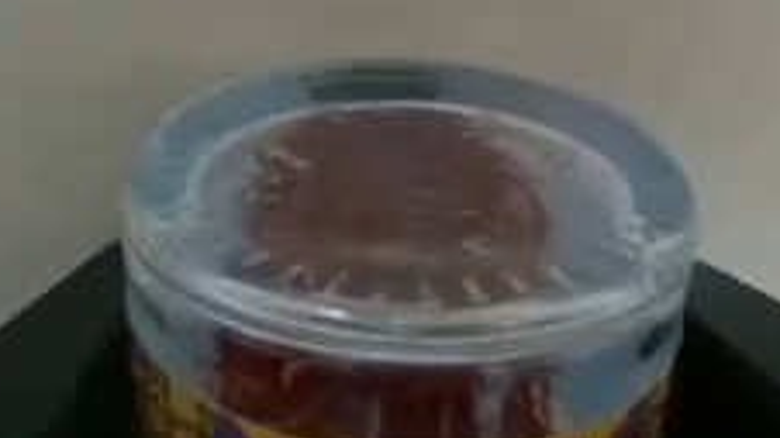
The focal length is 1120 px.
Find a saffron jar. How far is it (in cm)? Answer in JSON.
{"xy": [408, 391], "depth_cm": 6.8}
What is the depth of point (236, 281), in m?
0.071
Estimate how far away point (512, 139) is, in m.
0.086
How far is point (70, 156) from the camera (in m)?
0.110
